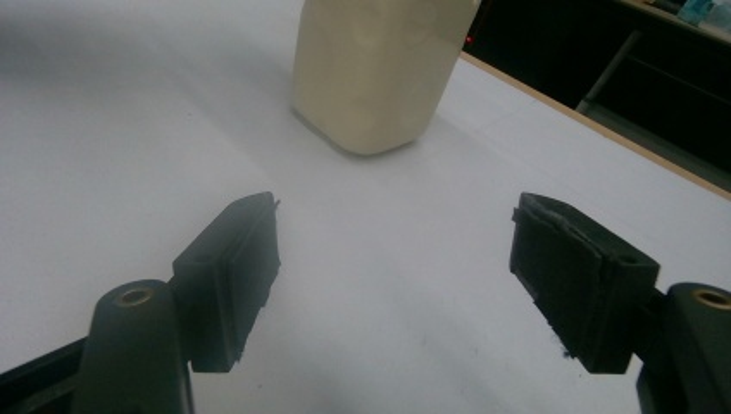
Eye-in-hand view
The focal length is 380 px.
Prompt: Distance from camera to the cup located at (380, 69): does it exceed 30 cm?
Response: No.

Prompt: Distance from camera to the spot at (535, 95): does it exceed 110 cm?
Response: No.

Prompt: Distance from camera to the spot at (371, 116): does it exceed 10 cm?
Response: Yes.

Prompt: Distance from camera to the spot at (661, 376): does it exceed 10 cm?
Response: No.

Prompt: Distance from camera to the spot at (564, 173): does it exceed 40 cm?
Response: No.

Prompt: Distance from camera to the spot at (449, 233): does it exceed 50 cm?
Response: No.

